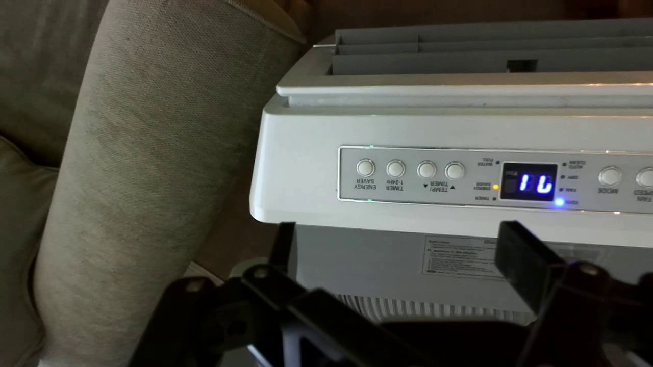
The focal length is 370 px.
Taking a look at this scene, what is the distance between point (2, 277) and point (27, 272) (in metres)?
0.039

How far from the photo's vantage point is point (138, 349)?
0.277 feet

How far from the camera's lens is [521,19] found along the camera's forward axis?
92.1cm

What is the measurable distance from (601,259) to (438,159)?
0.175 m

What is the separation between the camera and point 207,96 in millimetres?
470

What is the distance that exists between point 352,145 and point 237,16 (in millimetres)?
230

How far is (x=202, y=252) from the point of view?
4.795ft

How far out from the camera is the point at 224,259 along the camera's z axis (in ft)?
4.752

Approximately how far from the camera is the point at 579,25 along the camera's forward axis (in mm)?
330

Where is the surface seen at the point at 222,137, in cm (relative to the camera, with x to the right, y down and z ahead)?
(-14.5, -6.6, 51.1)

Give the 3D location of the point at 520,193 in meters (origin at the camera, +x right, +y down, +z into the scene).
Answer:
(0.155, 0.006, 0.303)

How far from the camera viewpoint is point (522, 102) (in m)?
0.305

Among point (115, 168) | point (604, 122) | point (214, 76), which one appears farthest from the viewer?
point (115, 168)

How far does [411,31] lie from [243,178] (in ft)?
1.250

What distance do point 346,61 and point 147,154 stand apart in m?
0.311

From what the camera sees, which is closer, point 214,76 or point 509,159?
point 509,159

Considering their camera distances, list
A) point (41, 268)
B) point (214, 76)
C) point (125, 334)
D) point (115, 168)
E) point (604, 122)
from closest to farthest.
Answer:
1. point (604, 122)
2. point (214, 76)
3. point (115, 168)
4. point (41, 268)
5. point (125, 334)

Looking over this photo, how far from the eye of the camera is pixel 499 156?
0.989ft

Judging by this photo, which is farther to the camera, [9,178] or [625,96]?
[9,178]

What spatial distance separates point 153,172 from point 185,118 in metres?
0.100

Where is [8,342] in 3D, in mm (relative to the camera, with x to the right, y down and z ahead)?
(-562, 276, 658)

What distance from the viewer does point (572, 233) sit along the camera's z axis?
30.2 centimetres

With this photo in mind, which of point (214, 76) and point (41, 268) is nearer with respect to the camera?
point (214, 76)
